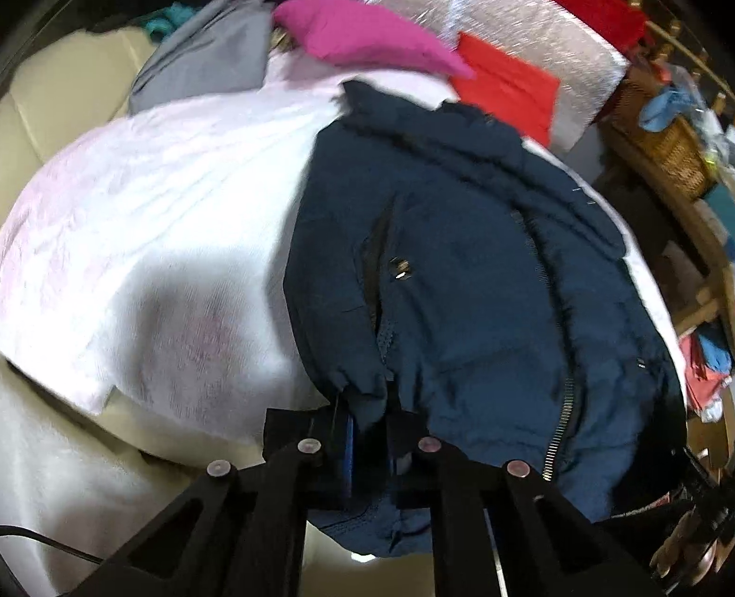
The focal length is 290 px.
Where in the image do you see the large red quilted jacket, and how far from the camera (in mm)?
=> I'd need a view that shows the large red quilted jacket, and this one doesn't.
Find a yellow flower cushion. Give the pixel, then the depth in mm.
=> I can't answer that: there isn't a yellow flower cushion in the photo.
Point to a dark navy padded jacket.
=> <467, 294>
